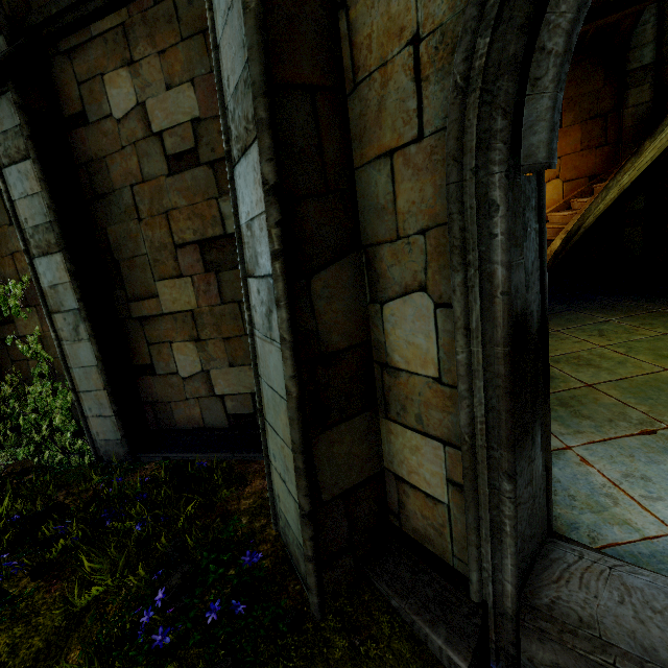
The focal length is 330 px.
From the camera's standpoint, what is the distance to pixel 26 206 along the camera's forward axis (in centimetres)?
431

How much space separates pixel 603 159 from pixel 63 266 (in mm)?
11187

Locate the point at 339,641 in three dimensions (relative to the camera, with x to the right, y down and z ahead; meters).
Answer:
(0.04, 2.11, 2.29)

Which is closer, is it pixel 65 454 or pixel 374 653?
pixel 374 653

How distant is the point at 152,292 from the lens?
15.4 ft

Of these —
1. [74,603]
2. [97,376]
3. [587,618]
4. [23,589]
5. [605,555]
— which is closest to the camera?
[587,618]

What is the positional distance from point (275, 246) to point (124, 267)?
3.92 m

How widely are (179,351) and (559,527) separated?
477cm

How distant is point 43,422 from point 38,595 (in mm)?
3333

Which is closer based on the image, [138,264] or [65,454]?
[138,264]

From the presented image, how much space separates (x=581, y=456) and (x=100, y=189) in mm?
6711

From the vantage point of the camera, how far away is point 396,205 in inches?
77.7

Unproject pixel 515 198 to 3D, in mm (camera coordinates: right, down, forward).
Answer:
(873, -652, 1610)

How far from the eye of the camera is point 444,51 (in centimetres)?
155

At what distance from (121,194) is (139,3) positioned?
7.04ft

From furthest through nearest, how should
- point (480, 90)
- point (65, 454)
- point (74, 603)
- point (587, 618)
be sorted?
1. point (65, 454)
2. point (74, 603)
3. point (587, 618)
4. point (480, 90)

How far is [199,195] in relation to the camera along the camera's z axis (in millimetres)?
4195

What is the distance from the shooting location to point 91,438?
4.99m

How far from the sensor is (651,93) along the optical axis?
23.6 feet

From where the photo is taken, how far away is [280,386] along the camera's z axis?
7.58 feet

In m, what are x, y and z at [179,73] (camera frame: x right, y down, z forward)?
(-1.83, -3.07, 3.94)

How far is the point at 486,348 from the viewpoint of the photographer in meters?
1.70

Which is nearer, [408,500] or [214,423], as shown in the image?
[408,500]
